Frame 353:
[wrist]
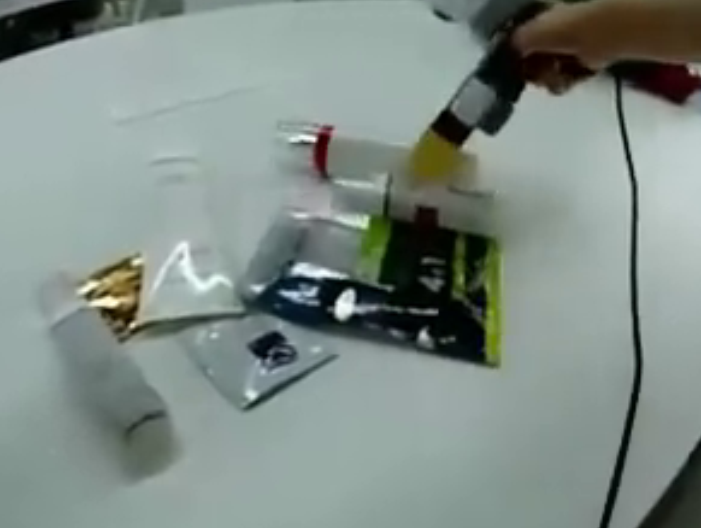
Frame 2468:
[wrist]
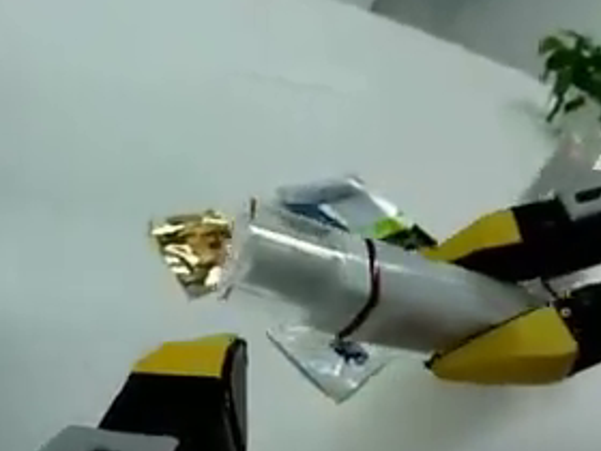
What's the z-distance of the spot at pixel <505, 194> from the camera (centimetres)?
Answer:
Roughly 56.8 centimeters
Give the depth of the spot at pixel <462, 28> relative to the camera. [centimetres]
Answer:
Roughly 286.9 centimeters
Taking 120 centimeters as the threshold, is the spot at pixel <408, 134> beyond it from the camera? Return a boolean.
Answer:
False
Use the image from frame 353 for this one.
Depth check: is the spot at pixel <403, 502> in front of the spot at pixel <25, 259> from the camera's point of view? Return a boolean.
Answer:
True
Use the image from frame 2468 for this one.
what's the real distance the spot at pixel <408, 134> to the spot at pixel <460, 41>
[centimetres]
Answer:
Roughly 276.3 centimeters
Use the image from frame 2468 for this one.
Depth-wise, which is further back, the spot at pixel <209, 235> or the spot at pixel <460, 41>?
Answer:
The spot at pixel <460, 41>
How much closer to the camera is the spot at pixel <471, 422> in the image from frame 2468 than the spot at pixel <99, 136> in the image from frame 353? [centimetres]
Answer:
21.5 centimeters
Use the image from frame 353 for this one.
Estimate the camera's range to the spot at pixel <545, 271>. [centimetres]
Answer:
Roughly 35.1 centimeters
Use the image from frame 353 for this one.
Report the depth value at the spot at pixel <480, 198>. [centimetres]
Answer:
Roughly 37.1 centimeters
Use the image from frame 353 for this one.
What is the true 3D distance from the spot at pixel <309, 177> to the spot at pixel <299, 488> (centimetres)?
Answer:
Roughly 27.2 centimeters
